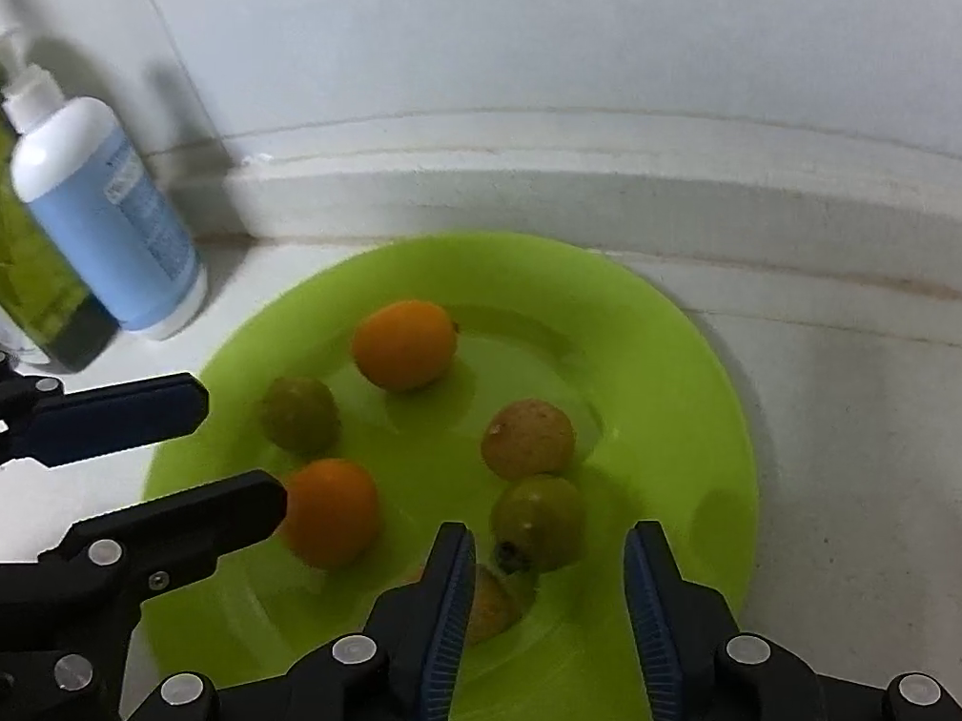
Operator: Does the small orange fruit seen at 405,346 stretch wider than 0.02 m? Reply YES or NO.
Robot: YES
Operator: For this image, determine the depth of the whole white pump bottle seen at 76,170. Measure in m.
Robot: 0.178 m
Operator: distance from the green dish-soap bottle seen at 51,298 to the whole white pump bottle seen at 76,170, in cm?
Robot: 9.6 cm
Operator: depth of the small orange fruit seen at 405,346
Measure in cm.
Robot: 19.9 cm
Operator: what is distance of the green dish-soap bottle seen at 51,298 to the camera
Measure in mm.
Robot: 229 mm
